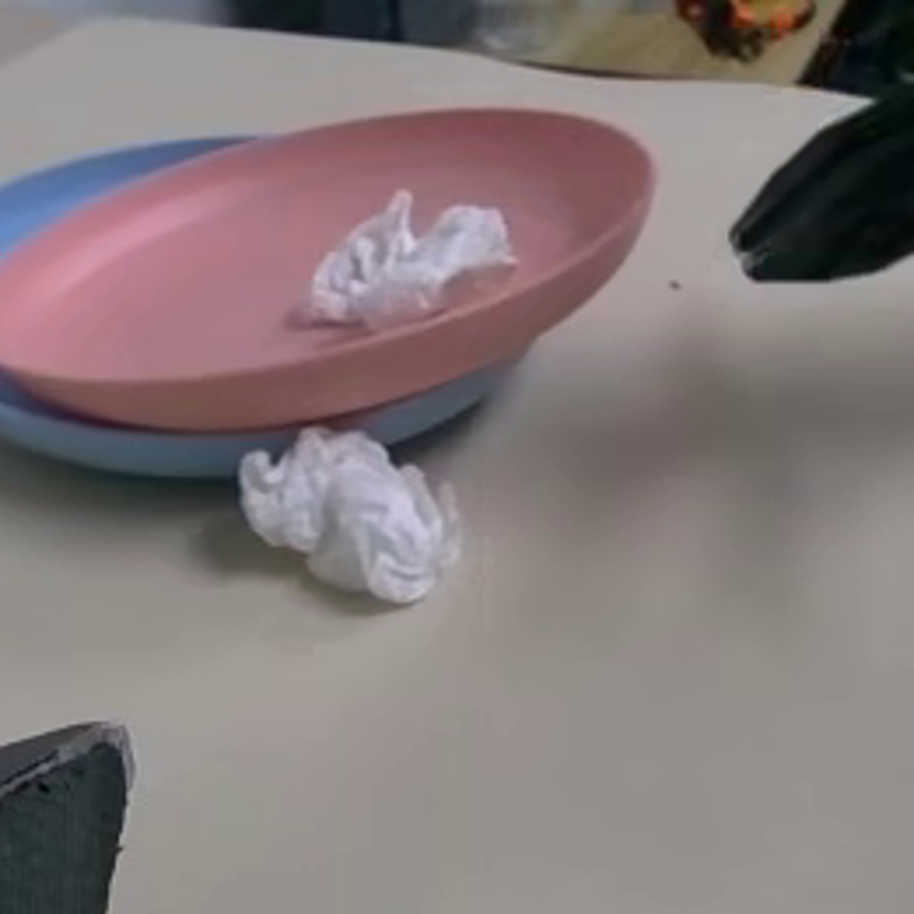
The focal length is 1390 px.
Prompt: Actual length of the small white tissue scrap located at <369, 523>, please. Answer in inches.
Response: Best guess, 2.1 inches.

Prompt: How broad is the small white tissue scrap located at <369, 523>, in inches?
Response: Around 1.3 inches, I'd say.

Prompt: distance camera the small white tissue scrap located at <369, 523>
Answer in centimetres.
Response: Depth: 31.3 centimetres.

